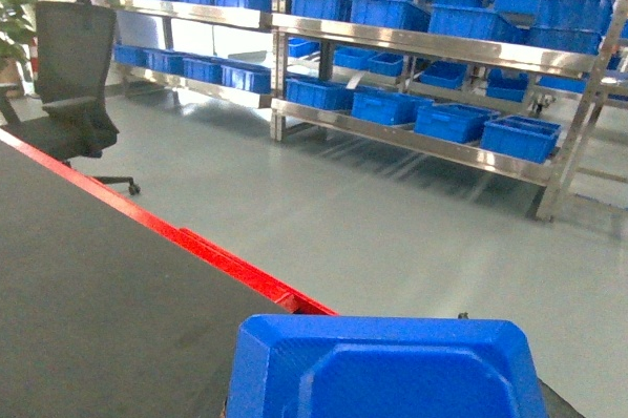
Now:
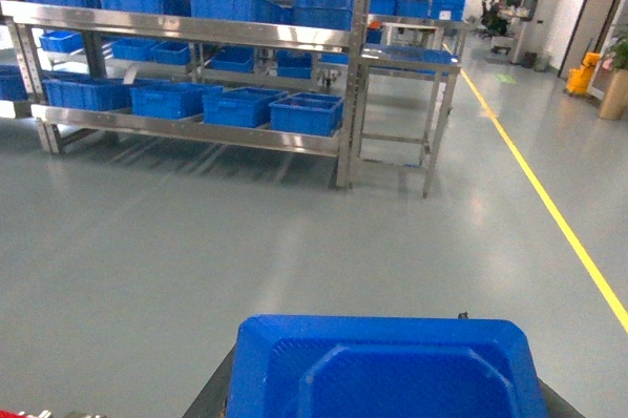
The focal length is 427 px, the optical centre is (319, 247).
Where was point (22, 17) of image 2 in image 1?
[286, 27]
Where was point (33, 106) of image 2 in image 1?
[273, 99]
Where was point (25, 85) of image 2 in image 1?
[271, 82]
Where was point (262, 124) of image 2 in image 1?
[471, 141]
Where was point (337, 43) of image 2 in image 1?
[577, 68]
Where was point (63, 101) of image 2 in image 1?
[297, 98]
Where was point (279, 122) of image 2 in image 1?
[491, 141]
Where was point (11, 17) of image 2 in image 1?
[277, 26]
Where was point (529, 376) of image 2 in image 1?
on the gripper
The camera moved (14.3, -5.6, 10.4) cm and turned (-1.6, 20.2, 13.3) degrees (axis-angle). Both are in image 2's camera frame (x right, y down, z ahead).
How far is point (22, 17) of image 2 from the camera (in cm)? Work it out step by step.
Same point in image 1: (286, 27)
Lens distortion: small
Corrected for the turn = (286, 27) rotated by (1.6, -20.2, -13.3) degrees = (61, 18)
Parallax in x = 61 - 22 = 39 px
Pixels from centre = 61 - 319 = -258 px
Depth = (focal length * move right - pixels from centre * move ahead) / parallax = (427 * 14.3 - (-258) * 10.4) / 39 = (6106.1 - (-2683.2)) / 39 = 8789.3 / 39 = 225.4 cm
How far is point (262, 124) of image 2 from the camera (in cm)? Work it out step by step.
Same point in image 1: (471, 141)
Lens distortion: small
Corrected for the turn = (471, 141) rotated by (1.6, -20.2, -13.3) degrees = (288, 120)
Parallax in x = 288 - 262 = 26 px
Pixels from centre = 288 - 319 = -31 px
Depth = (focal length * move right - pixels from centre * move ahead) / parallax = (427 * 14.3 - (-31) * 10.4) / 26 = (6106.1 - (-322.4)) / 26 = 6428.5 / 26 = 247.2 cm
